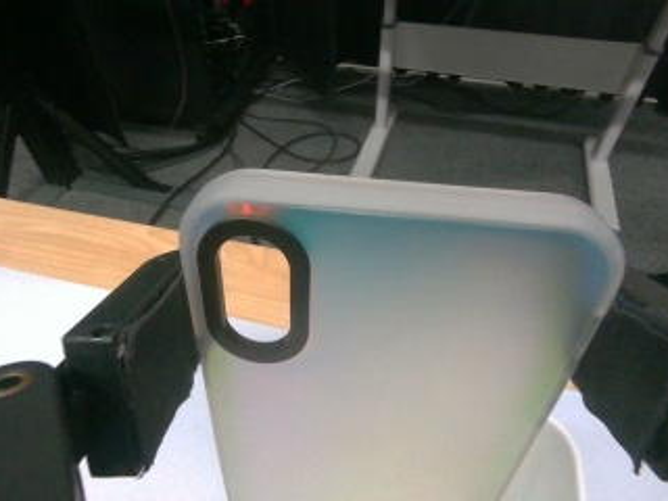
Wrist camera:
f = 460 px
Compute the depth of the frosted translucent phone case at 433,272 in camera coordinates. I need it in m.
0.067 meters.

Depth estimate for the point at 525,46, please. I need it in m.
1.371 meters.

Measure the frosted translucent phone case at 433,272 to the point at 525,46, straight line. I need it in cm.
155.0 centimeters.

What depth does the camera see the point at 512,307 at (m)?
0.071 meters.

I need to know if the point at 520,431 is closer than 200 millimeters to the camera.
Yes.

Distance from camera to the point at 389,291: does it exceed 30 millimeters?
Yes.

